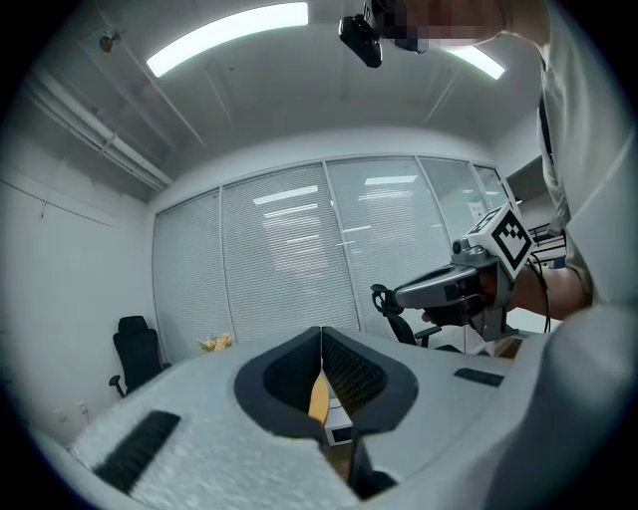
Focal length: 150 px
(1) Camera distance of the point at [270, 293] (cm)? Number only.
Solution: 118.8
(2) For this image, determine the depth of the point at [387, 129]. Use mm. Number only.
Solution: 1441
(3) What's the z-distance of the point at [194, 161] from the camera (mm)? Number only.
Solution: 1408
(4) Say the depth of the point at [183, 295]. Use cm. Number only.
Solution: 117.2
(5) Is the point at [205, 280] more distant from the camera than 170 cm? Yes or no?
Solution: no
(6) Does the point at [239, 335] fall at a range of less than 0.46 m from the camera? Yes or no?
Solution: no
